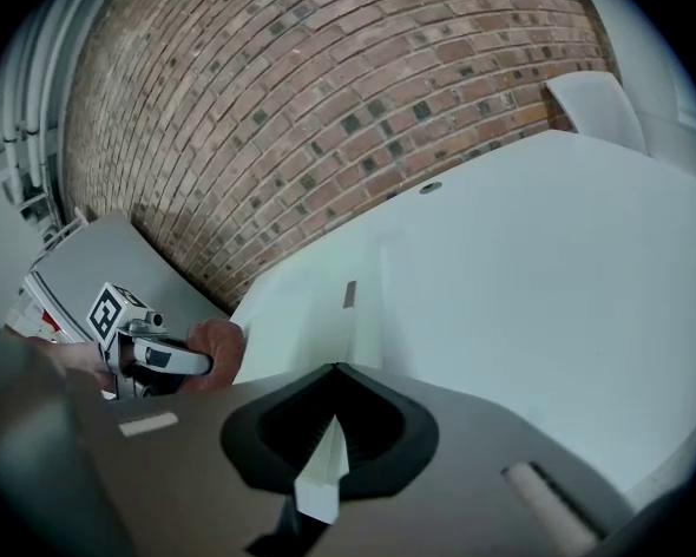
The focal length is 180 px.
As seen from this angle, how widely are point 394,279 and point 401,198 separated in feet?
0.962

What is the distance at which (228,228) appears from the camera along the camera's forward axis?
59.2 centimetres

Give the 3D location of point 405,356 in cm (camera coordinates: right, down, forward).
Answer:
(5.9, 8.0, 17.0)

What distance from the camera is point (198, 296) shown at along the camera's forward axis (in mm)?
745

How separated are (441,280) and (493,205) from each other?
0.173 m

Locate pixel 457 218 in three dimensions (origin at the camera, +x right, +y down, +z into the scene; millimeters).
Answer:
(183, -99, 267)

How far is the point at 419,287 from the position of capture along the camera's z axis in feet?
0.730

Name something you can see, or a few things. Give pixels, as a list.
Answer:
- sheet (316, 321)

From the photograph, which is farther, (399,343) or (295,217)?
(295,217)

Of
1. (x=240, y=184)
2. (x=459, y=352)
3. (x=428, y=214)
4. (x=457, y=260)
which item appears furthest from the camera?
(x=240, y=184)

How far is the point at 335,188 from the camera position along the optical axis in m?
0.493

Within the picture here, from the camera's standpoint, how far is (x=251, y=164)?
1.462 ft

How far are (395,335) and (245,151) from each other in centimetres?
61.4

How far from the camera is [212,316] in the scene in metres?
0.776

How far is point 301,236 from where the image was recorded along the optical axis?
60.6 cm

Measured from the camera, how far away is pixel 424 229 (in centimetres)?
30.0

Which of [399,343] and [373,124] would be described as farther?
[373,124]

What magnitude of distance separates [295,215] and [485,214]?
20.26 inches
